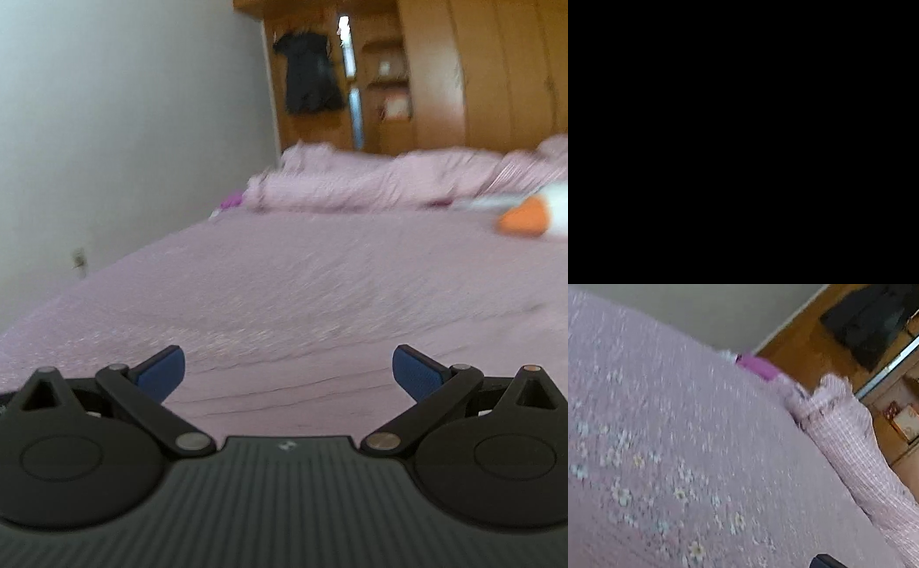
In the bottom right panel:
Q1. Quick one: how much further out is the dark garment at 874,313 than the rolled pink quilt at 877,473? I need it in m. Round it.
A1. 2.0 m.

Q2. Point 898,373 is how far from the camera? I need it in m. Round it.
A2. 3.1 m.

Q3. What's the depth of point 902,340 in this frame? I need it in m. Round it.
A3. 3.0 m.

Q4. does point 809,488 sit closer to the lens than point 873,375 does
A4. Yes.

